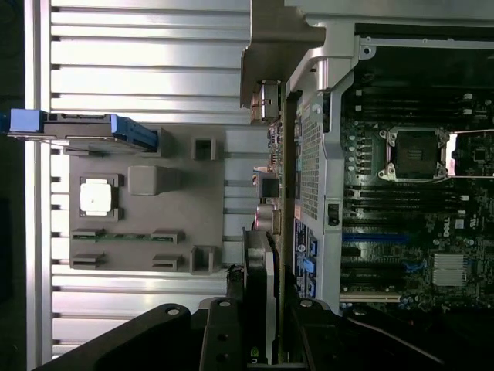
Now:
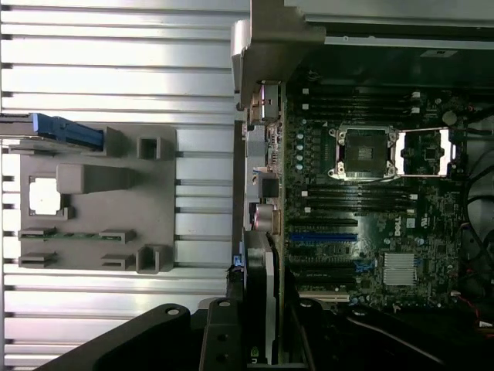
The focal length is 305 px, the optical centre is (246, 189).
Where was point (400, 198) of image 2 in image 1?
[450, 199]
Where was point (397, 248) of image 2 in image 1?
[446, 249]
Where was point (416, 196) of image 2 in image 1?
[467, 197]
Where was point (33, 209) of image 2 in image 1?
[84, 209]
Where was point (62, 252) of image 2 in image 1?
[113, 253]
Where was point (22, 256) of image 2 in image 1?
[73, 257]
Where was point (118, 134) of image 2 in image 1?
[169, 134]
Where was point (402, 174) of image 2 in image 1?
[452, 175]
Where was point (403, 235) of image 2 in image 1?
[452, 236]
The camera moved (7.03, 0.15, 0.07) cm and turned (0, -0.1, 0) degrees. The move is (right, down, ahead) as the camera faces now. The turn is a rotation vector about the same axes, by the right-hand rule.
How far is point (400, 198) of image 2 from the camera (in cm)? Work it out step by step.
Same point in image 1: (450, 199)
Lens distortion: small
With the camera's turn undone = (450, 199) rotated by (0, 0.1, 0) degrees = (451, 199)
Parallax in x = 451 − 400 = 51 px
Pixels from centre = 451 − 246 = 205 px
Depth = (focal length × move right − pixels from centre × move ahead) ÷ parallax = (305 × 7.03 − 205 × 0.07) ÷ 51 = (2144.15 − 14.35) ÷ 51 = 2129.8 ÷ 51 = 41.8 cm
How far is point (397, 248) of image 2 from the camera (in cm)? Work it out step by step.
Same point in image 1: (446, 249)
Lens distortion: small
With the camera's turn undone = (446, 249) rotated by (0, 0.1, 0) degrees = (447, 249)
Parallax in x = 447 − 397 = 50 px
Pixels from centre = 447 − 246 = 201 px
Depth = (focal length × move right − pixels from centre × move ahead) ÷ parallax = (305 × 7.03 − 201 × 0.07) ÷ 50 = (2144.15 − 14.07) ÷ 50 = 2130.08 ÷ 50 = 42.6 cm
